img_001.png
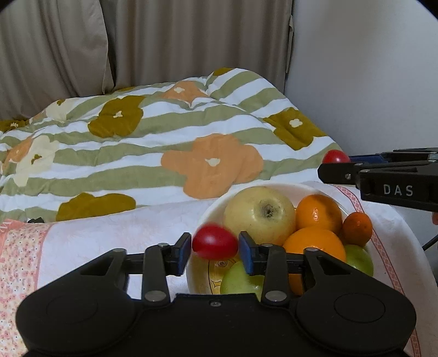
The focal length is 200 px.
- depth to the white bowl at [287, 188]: 239 millimetres
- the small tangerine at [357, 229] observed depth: 169 millimetres
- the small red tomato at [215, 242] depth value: 138 millimetres
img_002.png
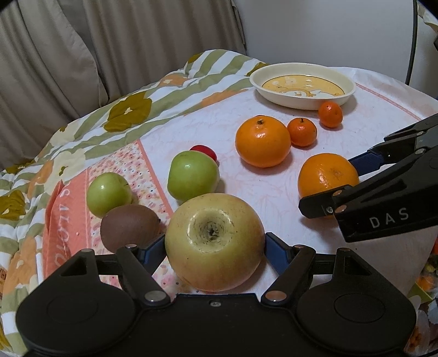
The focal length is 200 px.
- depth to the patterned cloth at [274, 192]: 203 millimetres
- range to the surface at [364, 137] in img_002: 226 millimetres
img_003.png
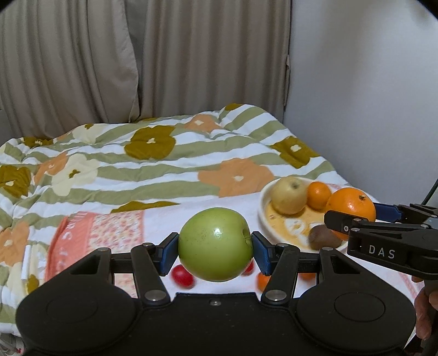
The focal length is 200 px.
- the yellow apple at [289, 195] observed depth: 350 millimetres
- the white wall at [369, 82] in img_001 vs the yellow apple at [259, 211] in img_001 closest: the yellow apple
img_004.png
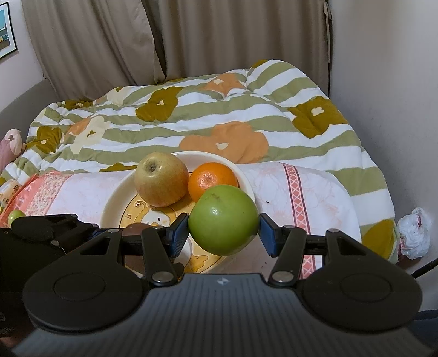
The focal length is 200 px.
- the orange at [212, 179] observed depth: 231 millimetres
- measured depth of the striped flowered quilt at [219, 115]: 741 millimetres
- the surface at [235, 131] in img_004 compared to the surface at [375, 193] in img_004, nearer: the surface at [375, 193] in img_004
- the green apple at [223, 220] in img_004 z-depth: 118 millimetres
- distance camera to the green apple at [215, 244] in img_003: 122 millimetres
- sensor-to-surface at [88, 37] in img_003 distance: 760 millimetres
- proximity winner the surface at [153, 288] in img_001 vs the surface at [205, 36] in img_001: the surface at [153, 288] in img_001
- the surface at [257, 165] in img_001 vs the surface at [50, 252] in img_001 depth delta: 372 millimetres
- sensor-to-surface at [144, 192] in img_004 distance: 240 millimetres
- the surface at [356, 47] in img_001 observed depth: 541 millimetres
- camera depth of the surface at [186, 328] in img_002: 48 millimetres
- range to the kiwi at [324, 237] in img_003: 294 millimetres
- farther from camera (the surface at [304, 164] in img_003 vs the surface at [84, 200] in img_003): the surface at [304, 164] in img_003
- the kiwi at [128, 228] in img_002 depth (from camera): 172 millimetres
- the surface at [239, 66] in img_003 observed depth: 1190 millimetres
